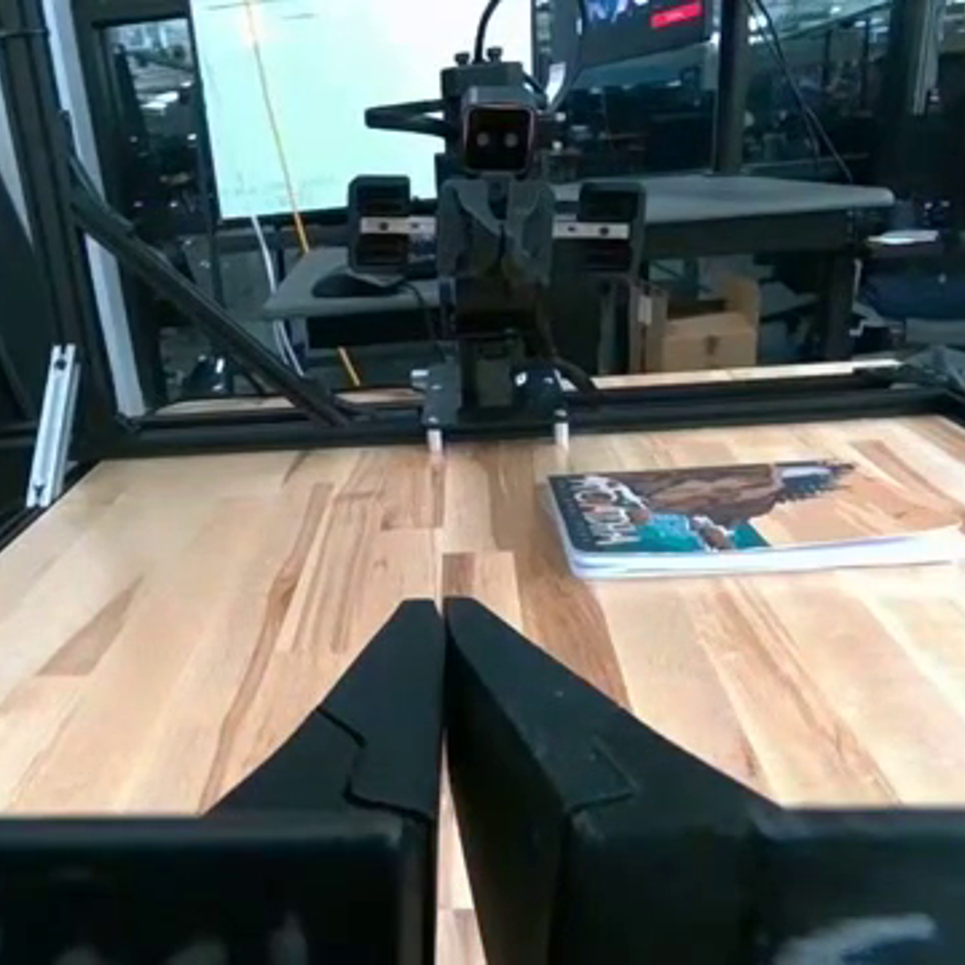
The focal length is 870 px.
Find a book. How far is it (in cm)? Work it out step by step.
Location: (757, 518)
Edges: (560, 528), (948, 507)
Apparent size = √((948 − 560)² + (528 − 507)²) = 389 px
Actual size ≈ 24.4 cm
Depth = focal length × actual size ÷ apparent size = 870 × 24.4 ÷ 389 = 54.6 cm
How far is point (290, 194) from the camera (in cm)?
308.2
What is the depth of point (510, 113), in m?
0.56
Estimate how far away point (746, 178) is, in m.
1.35
